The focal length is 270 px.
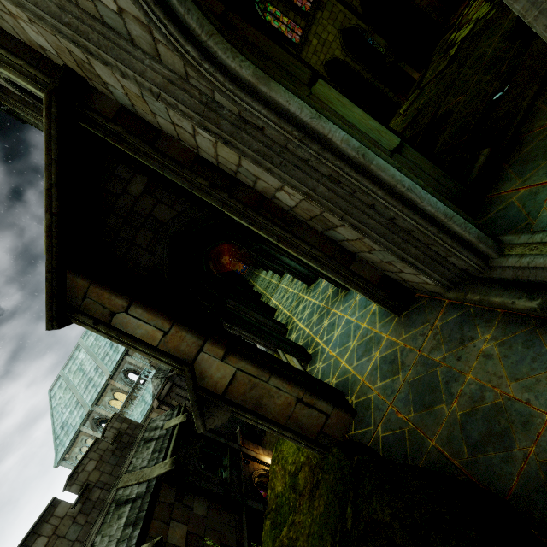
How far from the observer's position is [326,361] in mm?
7188

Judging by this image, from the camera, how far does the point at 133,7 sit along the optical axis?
8.50ft

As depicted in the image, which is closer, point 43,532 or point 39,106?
point 39,106

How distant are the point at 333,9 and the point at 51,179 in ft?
72.3

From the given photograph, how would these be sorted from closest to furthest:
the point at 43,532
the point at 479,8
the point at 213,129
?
the point at 213,129, the point at 43,532, the point at 479,8

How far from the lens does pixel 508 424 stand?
304 centimetres

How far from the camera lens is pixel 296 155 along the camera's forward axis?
11.7 ft

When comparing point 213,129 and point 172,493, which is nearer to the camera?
point 213,129

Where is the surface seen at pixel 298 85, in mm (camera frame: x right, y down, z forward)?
(349, -2599, 3789)

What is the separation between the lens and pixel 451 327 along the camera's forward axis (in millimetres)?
4336

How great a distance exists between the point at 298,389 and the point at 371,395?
1.39 meters

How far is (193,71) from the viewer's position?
116 inches

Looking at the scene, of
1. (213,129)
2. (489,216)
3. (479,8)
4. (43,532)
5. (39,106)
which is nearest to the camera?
(213,129)

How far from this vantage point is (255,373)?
4809 mm

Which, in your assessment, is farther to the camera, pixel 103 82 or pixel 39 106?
pixel 39 106

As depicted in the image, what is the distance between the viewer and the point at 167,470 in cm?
1259

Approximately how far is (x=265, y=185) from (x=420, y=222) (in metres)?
2.27

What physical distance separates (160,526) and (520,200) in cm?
1498

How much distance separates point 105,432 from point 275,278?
13.4 metres

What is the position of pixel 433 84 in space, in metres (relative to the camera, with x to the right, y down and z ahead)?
(6.97, -8.23, 11.89)

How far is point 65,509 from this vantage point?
10633mm

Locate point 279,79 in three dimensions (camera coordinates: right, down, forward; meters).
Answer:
(0.07, -2.15, 3.02)

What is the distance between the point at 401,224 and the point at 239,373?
351cm
